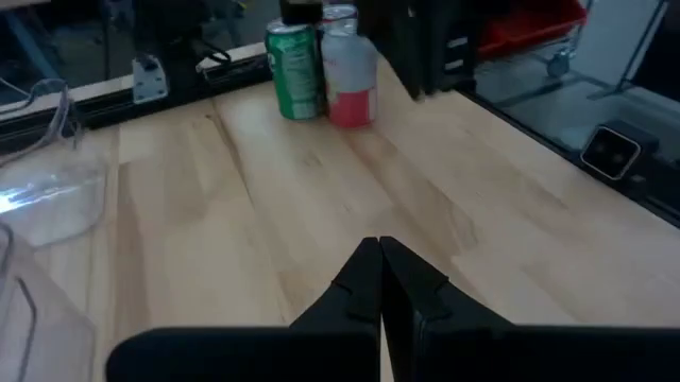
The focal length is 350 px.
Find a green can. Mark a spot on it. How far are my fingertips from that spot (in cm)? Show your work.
Where the fingertips would meet: pixel (374, 254), depth ≈ 11.0 cm
Green can: pixel (291, 38), depth ≈ 40.4 cm
Forward = object depth - fingertip depth = 40.4 - 11.0 = 29.4 cm
Right of the fingertips ≈ -7.0 cm
Down from the fingertips ≈ -20.3 cm
Total distance = sqrt(forward^2 + right^2 + down^2) = sqrt(29.4^2 + (-7.0)^2 + (-20.3)^2) = 36.4 cm
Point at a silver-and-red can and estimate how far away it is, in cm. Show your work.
Position in the image: (347, 49)
Opposite edges: (325, 76), (376, 70)
Span in pixels = sqrt((376 - 325)^2 + (76 - 70)^2) = 51 px
Physical span ≈ 6.1 cm
Distance from the camera = focal length * physical span / span in pixels = 350 * 6.1 / 51 = 41.9 cm
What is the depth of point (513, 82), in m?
2.150
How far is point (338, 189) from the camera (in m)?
0.380
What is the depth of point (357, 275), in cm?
7.6
